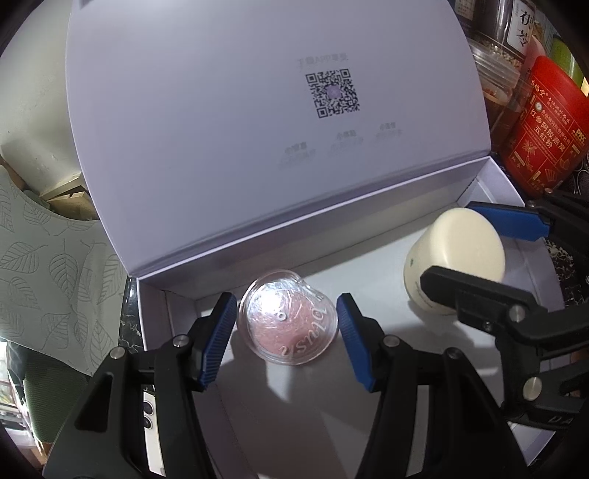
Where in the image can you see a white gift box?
(489, 191)

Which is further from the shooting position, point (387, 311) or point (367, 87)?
point (387, 311)

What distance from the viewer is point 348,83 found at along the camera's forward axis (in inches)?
2.86

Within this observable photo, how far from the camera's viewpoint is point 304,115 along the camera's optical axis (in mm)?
76

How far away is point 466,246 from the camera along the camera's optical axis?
0.270 feet

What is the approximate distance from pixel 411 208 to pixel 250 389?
0.146m

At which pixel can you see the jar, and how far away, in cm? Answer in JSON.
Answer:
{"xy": [456, 254], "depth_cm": 8.2}

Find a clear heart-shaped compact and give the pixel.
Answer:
[290, 320]

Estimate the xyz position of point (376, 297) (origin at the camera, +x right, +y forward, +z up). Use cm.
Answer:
(5.4, 12.7, -3.7)

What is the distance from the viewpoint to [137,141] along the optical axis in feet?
0.224

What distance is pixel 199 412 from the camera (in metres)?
0.084

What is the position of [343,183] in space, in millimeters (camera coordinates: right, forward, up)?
(23, 89, 22)

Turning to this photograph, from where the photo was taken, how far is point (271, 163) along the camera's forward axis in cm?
8.1

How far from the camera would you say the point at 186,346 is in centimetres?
7.0

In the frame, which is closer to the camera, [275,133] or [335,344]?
[275,133]

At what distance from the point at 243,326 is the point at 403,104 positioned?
14.0cm

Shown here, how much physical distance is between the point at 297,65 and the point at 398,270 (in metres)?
0.127

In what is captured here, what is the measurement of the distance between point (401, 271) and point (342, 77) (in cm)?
11.6

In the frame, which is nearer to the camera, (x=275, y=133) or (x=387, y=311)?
(x=275, y=133)

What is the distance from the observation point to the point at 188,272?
3.92 inches

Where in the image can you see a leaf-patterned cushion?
(44,265)
